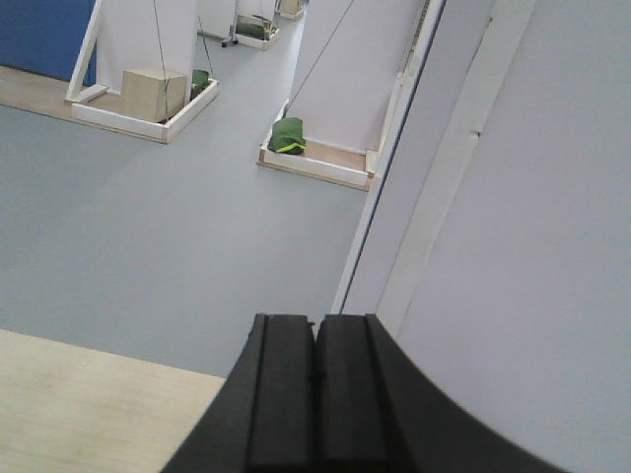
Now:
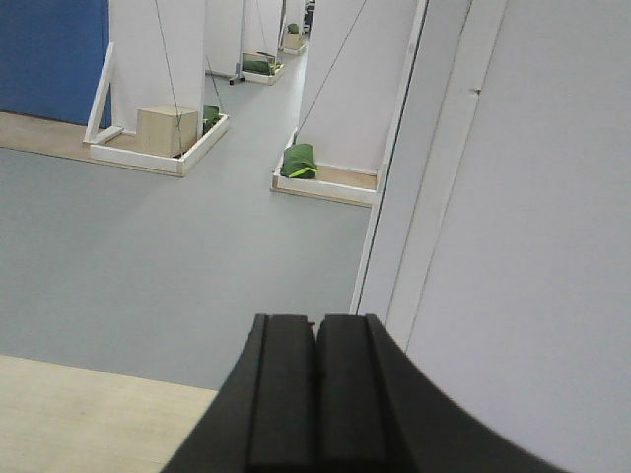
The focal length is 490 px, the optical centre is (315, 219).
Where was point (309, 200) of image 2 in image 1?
[295, 177]
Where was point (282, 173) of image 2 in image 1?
[270, 148]
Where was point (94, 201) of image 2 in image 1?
[73, 163]
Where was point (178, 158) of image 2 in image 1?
[164, 123]
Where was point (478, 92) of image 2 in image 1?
[479, 134]
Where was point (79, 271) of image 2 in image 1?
[54, 237]
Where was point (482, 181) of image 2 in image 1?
[473, 220]
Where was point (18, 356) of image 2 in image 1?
out of view
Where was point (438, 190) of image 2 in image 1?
[427, 225]
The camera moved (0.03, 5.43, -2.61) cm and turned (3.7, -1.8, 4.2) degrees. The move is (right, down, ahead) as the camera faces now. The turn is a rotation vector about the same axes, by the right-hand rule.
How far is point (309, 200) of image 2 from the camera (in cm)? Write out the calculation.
In image 1: (295, 177)
Lens distortion: small
With the camera's turn undone = (295, 177) rotated by (-3.7, 1.8, -4.2) degrees = (309, 210)
Disparity in y = 210 - 200 = 10 px
Pixels from centre = 210 - 219 = -9 px
Depth = (focal length · move down - pixels from centre · move ahead) / disparity = (490 · 5.43 - (-9) · (-2.61)) / 10 = (2660.7 - 23.49) / 10 = 2637.21 / 10 = 263.7 cm
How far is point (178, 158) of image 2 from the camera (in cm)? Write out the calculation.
In image 1: (164, 123)
Lens distortion: small
With the camera's turn undone = (164, 123) rotated by (-3.7, 1.8, -4.2) degrees = (177, 167)
Disparity in y = 167 - 158 = 9 px, too small to triangulate
Estimated depth ≈ 283.4 cm
